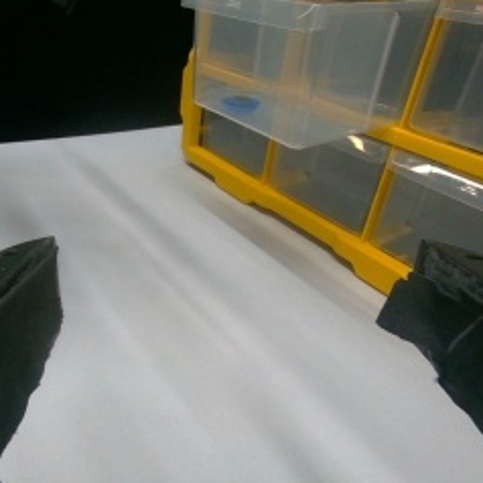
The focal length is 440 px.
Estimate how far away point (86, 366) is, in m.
0.258
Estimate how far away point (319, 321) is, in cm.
31.1
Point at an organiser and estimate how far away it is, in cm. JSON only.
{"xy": [309, 59], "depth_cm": 24.5}
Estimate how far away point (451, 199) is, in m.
0.295
